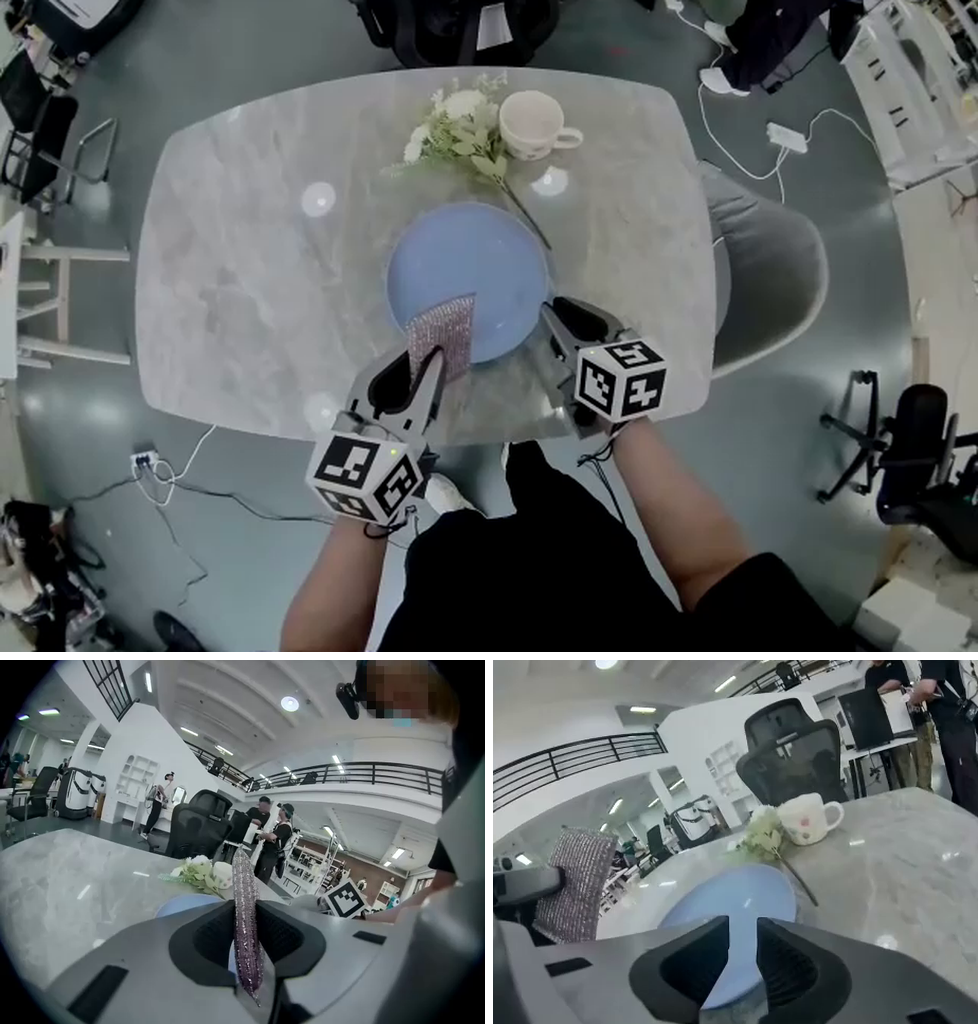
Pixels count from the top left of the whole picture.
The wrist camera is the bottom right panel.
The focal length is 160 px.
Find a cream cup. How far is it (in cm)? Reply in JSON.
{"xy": [811, 817], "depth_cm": 30.0}
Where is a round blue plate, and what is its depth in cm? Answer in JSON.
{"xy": [720, 897], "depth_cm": 29.7}
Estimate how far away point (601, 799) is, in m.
3.059
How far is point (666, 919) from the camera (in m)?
0.274
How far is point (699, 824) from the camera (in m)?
3.595
